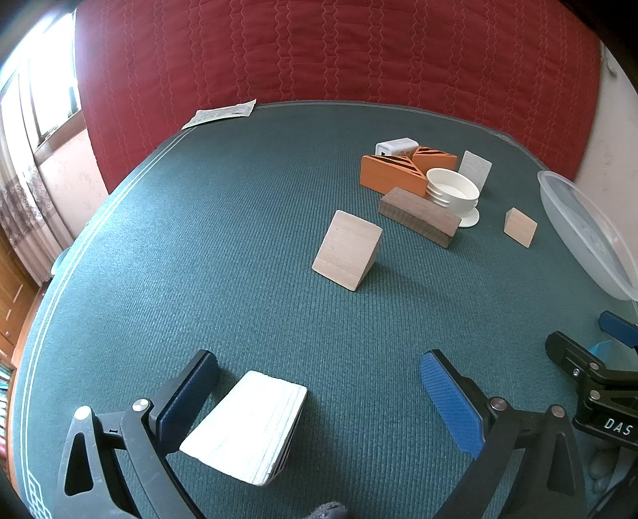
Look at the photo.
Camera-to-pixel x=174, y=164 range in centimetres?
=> 26.7 cm.
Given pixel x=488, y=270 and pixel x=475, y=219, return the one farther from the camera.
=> Pixel x=475, y=219.
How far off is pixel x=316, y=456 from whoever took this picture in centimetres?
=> 8.8 cm.
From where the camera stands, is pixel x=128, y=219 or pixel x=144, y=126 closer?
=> Pixel x=128, y=219.
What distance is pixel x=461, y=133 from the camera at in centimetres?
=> 35.1 cm.
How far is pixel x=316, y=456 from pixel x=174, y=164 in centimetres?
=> 35.5 cm.
